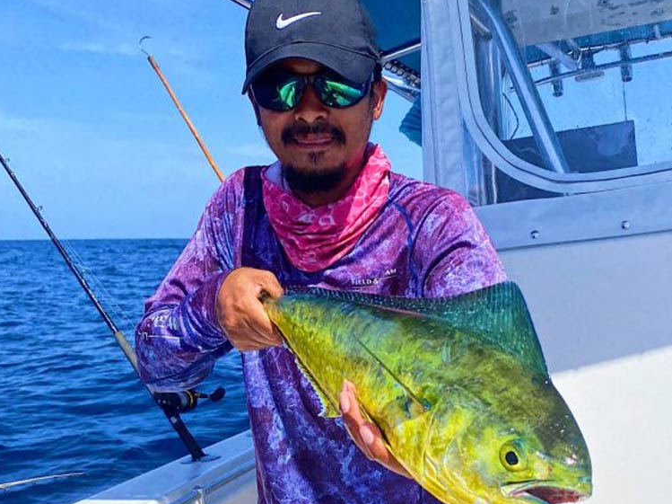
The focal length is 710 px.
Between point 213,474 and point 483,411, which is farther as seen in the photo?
point 213,474

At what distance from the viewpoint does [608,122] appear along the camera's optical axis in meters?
2.66

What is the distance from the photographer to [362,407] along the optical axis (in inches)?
55.6

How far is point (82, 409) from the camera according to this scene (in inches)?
403

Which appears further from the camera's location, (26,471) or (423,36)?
(26,471)

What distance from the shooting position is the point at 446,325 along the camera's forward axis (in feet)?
4.64

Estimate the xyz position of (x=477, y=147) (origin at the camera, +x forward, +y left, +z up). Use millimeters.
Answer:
(2898, -583, 427)

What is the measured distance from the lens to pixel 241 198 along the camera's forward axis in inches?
79.4

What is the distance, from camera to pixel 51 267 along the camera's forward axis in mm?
50556

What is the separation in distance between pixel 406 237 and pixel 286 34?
22.1 inches

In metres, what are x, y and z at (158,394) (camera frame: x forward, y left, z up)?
(3.21, 0.80, -0.64)

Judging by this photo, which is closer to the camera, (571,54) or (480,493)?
(480,493)

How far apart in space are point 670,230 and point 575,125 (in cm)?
58

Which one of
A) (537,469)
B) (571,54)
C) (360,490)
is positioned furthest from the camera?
(571,54)

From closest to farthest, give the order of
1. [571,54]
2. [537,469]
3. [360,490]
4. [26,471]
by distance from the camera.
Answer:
[537,469]
[360,490]
[571,54]
[26,471]

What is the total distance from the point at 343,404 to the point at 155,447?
7.59 metres

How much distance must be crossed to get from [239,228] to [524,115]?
1.41m

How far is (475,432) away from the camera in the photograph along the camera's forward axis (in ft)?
4.00

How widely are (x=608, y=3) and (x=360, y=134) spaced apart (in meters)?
1.58

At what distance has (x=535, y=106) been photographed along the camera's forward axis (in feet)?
9.20

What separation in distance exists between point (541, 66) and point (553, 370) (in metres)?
1.22

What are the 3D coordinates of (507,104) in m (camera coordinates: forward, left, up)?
(2.90, -0.70, 0.60)

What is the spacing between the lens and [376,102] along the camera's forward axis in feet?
6.12
